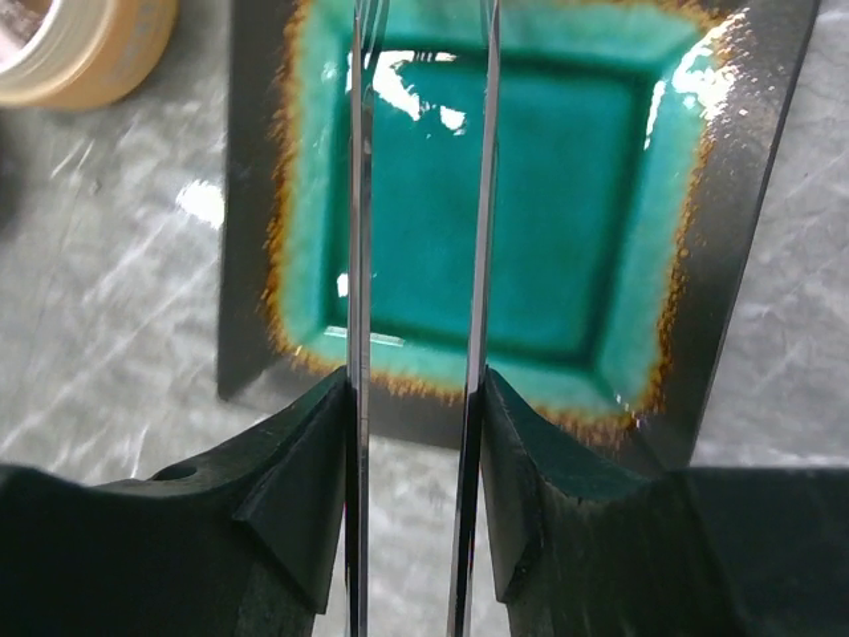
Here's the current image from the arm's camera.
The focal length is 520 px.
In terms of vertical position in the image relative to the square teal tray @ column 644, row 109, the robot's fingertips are further down.
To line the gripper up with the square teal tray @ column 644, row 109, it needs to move 0.083 metres right.
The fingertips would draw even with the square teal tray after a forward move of 0.104 metres.
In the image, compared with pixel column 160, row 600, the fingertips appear higher.
